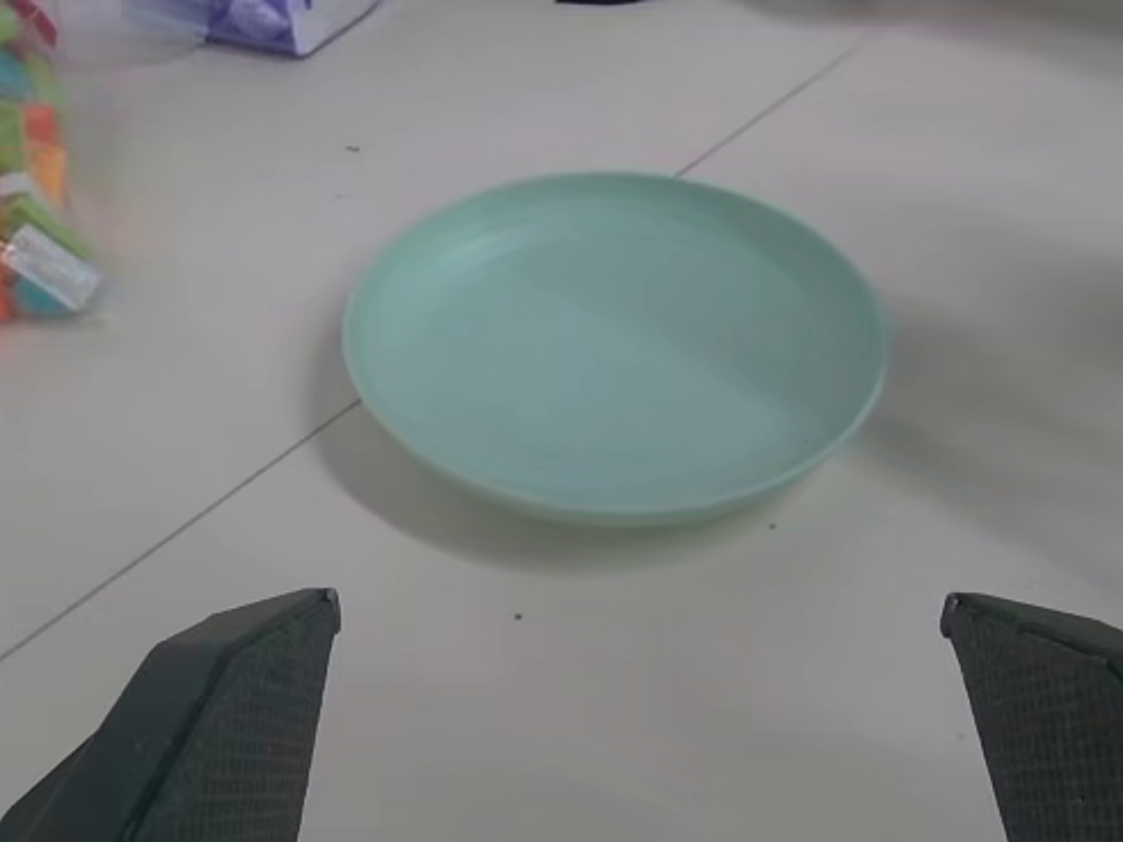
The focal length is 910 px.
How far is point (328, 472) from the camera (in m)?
0.303
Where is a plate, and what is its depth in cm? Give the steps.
Location: (618, 346)
Endpoints: (341, 350), (888, 350)
Size in pixels = 888 - 341 = 547 px
Actual size ≈ 18.6 cm
Depth = focal length × actual size / size in pixels = 910 × 18.6 / 547 = 30.9 cm
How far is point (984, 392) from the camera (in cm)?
31.5
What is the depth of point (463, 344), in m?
0.335
